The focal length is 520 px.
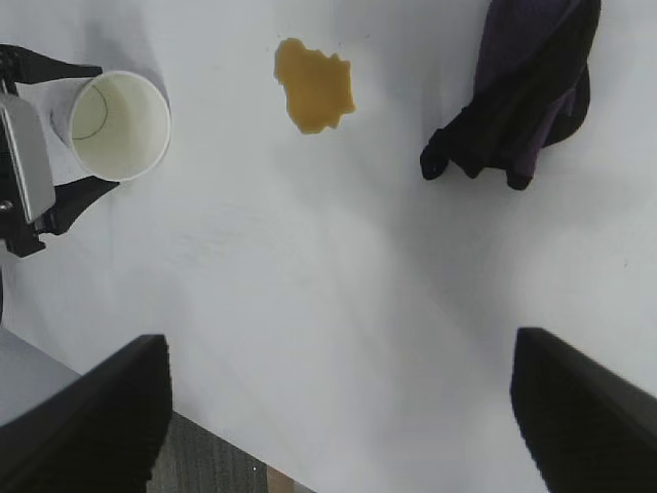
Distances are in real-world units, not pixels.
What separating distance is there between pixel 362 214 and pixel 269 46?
5.33 inches

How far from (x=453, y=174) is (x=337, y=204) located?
8.4 cm

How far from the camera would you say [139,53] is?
0.452 meters

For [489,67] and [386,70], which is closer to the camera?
[489,67]

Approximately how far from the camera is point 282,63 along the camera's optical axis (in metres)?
0.360

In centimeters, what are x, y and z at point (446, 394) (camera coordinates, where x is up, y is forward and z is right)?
(-9.7, 31.8, 6.9)

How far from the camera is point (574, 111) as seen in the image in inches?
9.68

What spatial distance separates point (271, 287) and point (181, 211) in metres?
0.114

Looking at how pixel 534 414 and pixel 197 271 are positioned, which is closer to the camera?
pixel 534 414

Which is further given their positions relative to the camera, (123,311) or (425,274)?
(123,311)

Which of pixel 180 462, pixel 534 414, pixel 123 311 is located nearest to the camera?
pixel 534 414

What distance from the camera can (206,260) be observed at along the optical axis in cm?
43.6

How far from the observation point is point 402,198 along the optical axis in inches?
12.56

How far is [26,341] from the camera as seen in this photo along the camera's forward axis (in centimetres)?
70.3

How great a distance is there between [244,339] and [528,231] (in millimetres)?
240

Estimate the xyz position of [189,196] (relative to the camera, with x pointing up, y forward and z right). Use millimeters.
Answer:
(32, 438, -118)

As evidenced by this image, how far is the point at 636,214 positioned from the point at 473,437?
0.155 metres

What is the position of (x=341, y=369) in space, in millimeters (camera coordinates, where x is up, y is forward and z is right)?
(-93, 365, 7)

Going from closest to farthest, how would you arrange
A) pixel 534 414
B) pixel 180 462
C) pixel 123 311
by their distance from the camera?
1. pixel 534 414
2. pixel 123 311
3. pixel 180 462

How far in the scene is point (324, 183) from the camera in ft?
1.155

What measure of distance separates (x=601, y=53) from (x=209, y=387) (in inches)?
14.92

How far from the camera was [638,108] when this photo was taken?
241 millimetres

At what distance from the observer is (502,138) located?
0.252m
